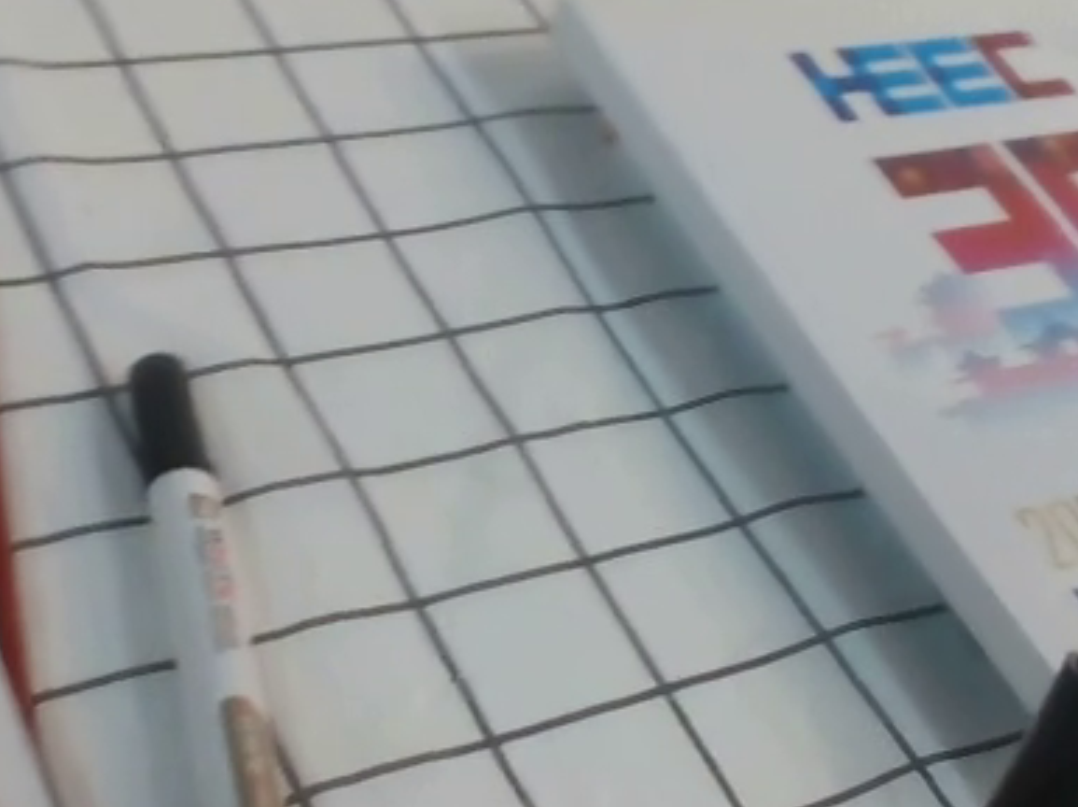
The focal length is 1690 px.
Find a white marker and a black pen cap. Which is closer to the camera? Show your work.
White marker: at (231, 746), depth ~ 33.9 cm
Black pen cap: at (169, 438), depth ~ 38.4 cm
Depths: 33.9 < 38.4
Closer: white marker
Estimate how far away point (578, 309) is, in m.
0.466
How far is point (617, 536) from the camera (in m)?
0.419
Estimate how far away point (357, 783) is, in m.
0.358
